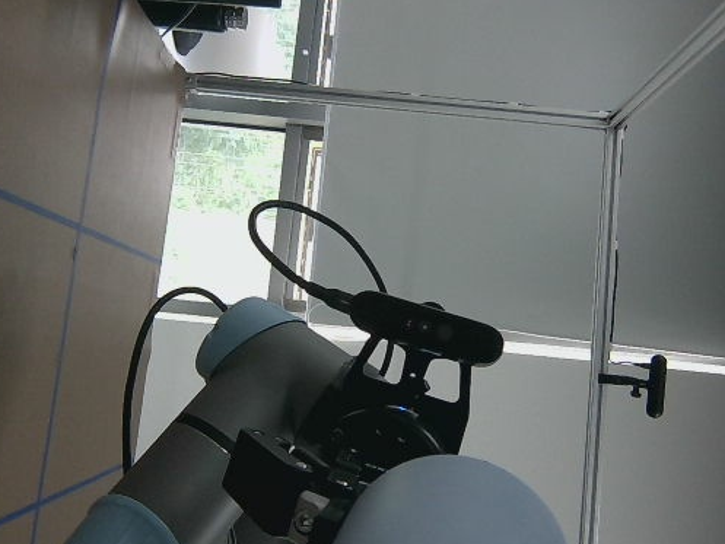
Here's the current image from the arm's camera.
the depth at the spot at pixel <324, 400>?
0.45m.
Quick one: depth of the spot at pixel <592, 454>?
1.36m.
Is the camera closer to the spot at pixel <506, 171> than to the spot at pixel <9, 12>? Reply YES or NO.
NO.
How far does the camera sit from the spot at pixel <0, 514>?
0.87m.
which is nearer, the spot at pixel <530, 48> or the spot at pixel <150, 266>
The spot at pixel <150, 266>.
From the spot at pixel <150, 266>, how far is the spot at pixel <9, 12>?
0.64m.
